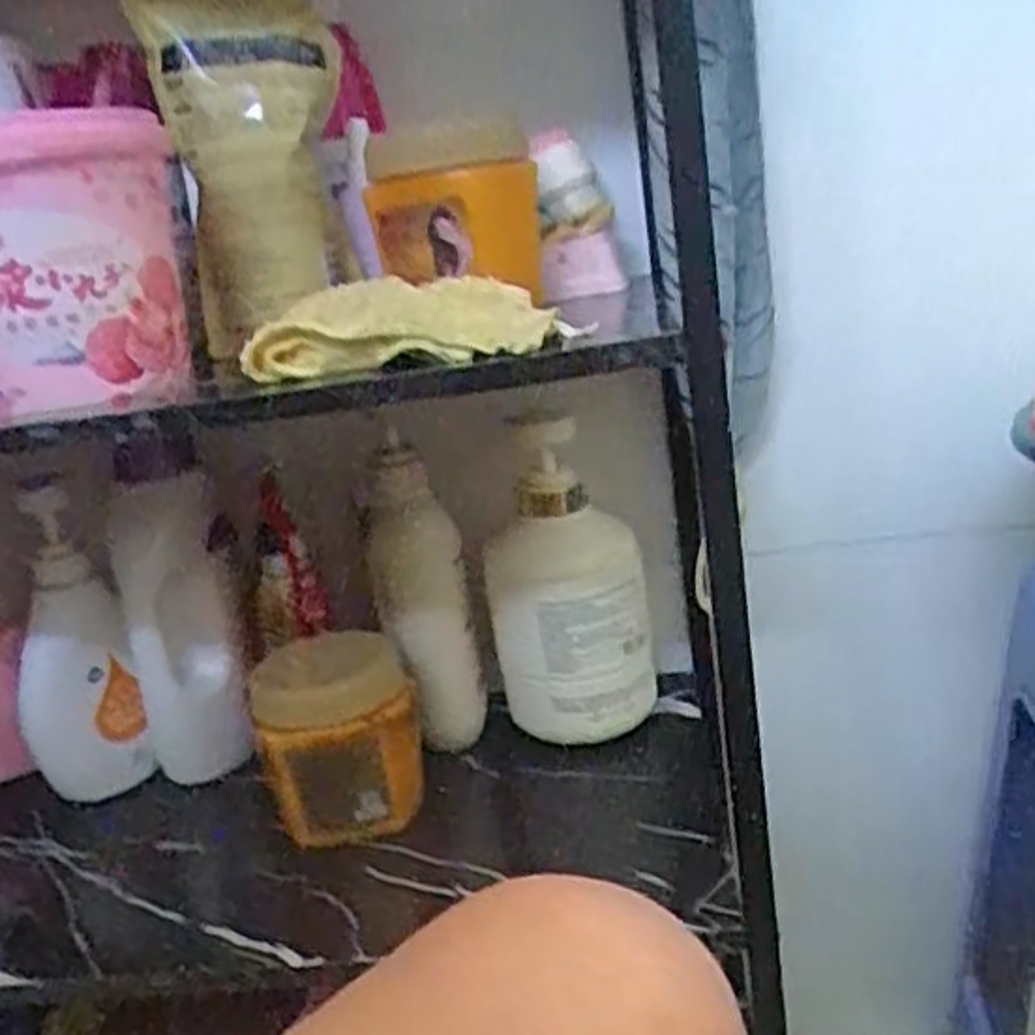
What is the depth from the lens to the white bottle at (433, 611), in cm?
71.4
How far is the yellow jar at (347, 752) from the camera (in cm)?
64.9
